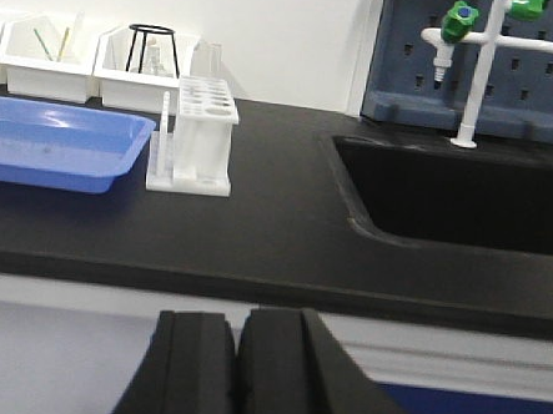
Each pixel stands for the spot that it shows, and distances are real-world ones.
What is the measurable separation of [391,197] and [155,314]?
2.086 feet

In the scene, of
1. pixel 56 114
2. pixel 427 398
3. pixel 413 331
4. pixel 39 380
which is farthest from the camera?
pixel 39 380

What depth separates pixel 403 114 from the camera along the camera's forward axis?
3.813 feet

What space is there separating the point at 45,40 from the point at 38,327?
0.550 meters

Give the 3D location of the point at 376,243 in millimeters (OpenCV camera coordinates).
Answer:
(105, 39, 666)

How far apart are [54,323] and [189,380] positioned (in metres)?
0.973

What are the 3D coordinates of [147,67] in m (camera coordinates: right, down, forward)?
(-0.230, -0.249, 1.080)

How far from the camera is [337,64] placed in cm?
123.9

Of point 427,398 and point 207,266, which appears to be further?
point 427,398

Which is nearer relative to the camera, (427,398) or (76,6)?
(427,398)

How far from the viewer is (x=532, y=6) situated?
3.419ft

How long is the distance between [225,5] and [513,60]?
0.567 meters

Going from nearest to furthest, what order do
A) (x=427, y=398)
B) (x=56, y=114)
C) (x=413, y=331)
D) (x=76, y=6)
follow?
(x=413, y=331)
(x=427, y=398)
(x=56, y=114)
(x=76, y=6)

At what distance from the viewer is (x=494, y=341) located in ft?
1.960

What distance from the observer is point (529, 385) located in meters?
0.630

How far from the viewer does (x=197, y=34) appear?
1203mm

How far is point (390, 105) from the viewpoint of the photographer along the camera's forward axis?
1.161 metres

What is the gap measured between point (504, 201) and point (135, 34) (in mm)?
716

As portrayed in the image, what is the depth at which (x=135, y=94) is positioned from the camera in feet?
3.347

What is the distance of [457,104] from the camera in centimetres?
124.2

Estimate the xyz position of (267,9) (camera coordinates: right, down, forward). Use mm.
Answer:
(-18, -386, 1193)

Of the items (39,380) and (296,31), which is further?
(296,31)

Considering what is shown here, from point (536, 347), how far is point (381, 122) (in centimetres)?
66.1
